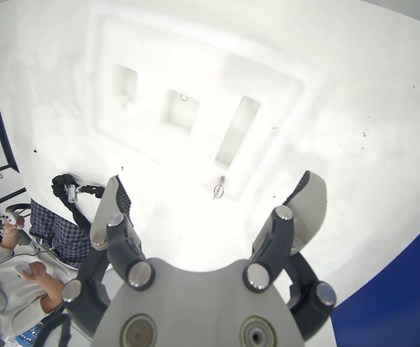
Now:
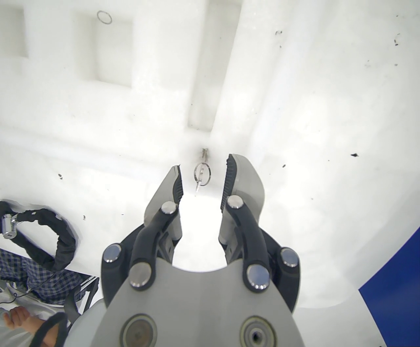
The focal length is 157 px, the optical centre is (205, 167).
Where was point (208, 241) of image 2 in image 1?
[211, 238]
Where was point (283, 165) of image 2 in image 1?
[273, 196]
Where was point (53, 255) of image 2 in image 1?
[91, 222]
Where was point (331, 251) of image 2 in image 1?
hidden
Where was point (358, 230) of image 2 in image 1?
[329, 259]
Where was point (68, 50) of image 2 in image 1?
[156, 103]
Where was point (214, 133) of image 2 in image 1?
[230, 167]
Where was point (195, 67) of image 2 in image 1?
[227, 130]
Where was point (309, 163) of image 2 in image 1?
hidden
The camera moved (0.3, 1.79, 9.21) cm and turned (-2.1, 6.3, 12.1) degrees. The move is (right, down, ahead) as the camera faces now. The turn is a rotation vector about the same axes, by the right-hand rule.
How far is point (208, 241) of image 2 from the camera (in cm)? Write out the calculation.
Match in image 1: (211, 238)
Lens distortion: small
With the camera's turn undone = (211, 238) rotated by (2.1, -6.3, -12.1) degrees = (208, 230)
Shift in y = 230 - 241 = -11 px
Pixels from centre = 230 - 167 = 63 px
Depth = (focal length · move down - pixels from centre · move ahead) / shift = (157 · 1.79 - 63 · 9.21) / (-11) = (281.03 - 580.23) / (-11) = -299.2 / (-11) = 27.2 cm
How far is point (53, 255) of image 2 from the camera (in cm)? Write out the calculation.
Match in image 1: (91, 222)
Lens distortion: too large to triangulate
Depth ≈ 34.4 cm
